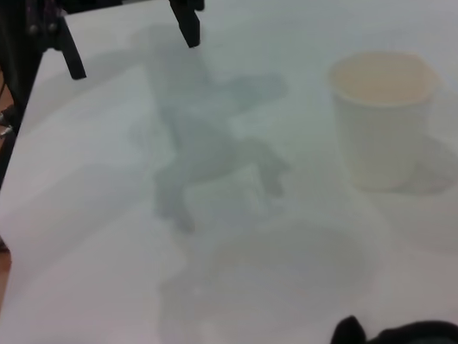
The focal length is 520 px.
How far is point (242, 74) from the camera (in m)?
0.55
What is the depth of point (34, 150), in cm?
47.9
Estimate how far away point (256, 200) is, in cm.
39.9
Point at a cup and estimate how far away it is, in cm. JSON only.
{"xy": [383, 89], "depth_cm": 37.9}
